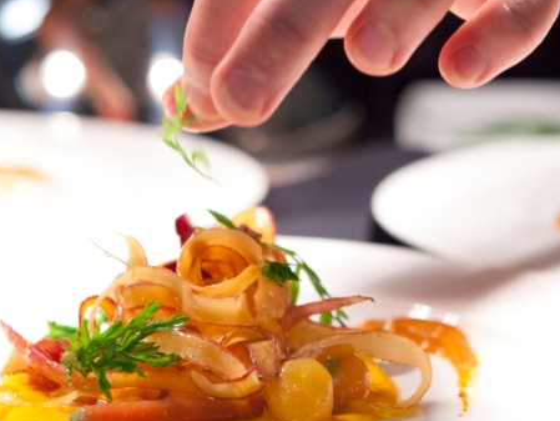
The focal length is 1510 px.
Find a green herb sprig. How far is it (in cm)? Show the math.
Pixel: (291, 272)
Edges: (210, 210), (346, 320)
Span in pixels = √((346 − 210)² + (320 − 210)²) = 175 px
Real span ≈ 4.8 cm
Distance = focal length × real span ÷ span in pixels = 1510 × 4.8 ÷ 175 = 41.4 cm
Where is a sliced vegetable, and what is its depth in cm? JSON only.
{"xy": [159, 415], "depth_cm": 38.7}
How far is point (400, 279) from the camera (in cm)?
49.5
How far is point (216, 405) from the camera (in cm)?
39.4
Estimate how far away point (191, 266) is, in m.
0.43
